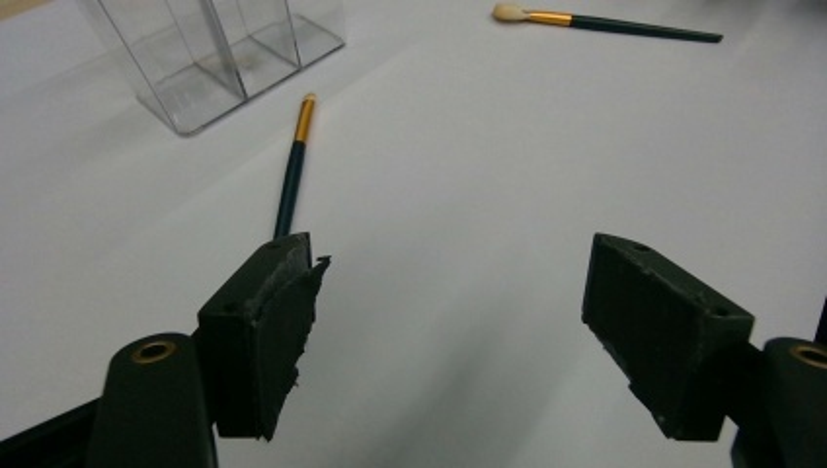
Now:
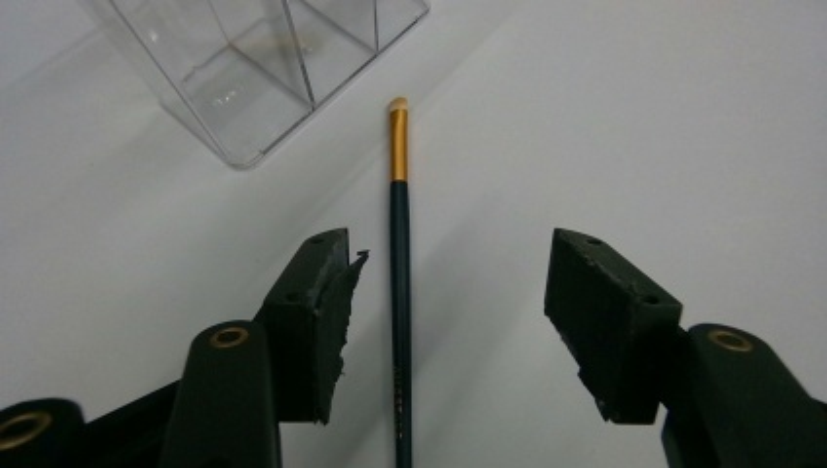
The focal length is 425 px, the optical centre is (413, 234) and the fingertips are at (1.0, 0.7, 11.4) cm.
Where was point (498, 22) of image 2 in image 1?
[396, 51]
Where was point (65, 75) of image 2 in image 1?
[73, 80]
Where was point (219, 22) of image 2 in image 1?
[189, 50]
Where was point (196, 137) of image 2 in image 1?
[156, 117]
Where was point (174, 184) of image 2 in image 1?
[133, 146]
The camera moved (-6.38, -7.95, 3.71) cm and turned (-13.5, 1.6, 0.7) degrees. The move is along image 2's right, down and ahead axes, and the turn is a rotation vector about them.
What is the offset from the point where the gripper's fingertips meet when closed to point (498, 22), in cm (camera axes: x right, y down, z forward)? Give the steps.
Match in image 1: (396, 51)
Lens distortion: small
Without the rotation = (396, 51) rotated by (13.5, -1.6, -0.7) degrees = (377, -84)
Shift in x = 377 - 498 = -121 px
Pixels from centre = 377 - 413 = -36 px
Depth = (focal length * move right - pixels from centre * move ahead) / shift = (425 * (-6.38) - (-36) * 3.71) / (-121) = (-2711.5 - (-133.56)) / (-121) = -2577.94 / (-121) = 21.3 cm
Right of the camera = (x - centre x) * depth / focal length = (498 - 413) * 21.3 / 425 = 4.3 cm
Down from the camera = (y - centre y) * depth / focal length = (22 - 234) * 21.3 / 425 = -10.6 cm
Offset = (right, down, depth) - fingertips = (4.3, -10.6, 21.3) - (1.0, 0.7, 11.4) = (3.3, -11.3, 9.9) cm
Would the fingertips close on that exact spot? no
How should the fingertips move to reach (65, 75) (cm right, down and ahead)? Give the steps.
Match in image 1: (73, 80)
Lens distortion: small
Without the rotation = (73, 80) rotated by (13.5, -1.6, -0.7) degrees = (5, -47)
Shift in y = -47 - 75 = -122 px
Pixels from centre = -47 - 234 = -281 px
Depth = (focal length * move down - pixels from centre * move ahead) / shift = (425 * (-7.95) - (-281) * 3.71) / (-122) = (-3378.75 - (-1042.51)) / (-122) = -2336.24 / (-122) = 19.1 cm
Right of the camera ~ -15.8 cm
Down from the camera ~ -7.3 cm
Offset = (right, down, depth) - fingertips = (-15.8, -7.3, 19.1) - (1.0, 0.7, 11.4) = (-16.8, -8.0, 7.7) cm
Would the fingertips close on that exact spot? no
